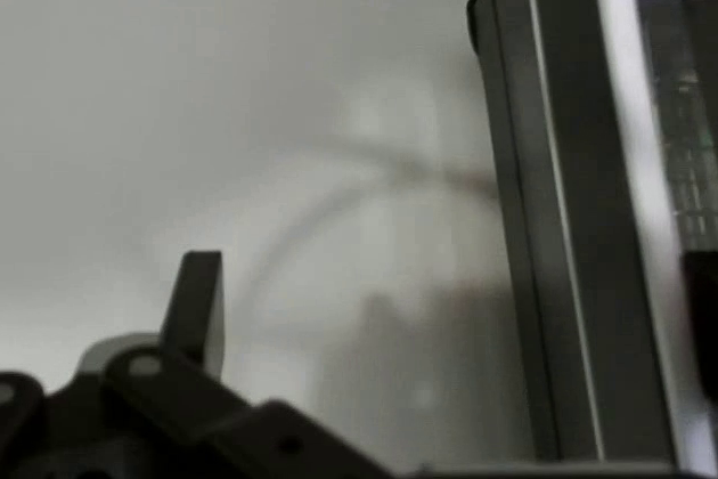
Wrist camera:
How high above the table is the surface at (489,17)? 2.0 centimeters
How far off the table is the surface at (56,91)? 0.0 centimeters
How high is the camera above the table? 25.5 centimeters
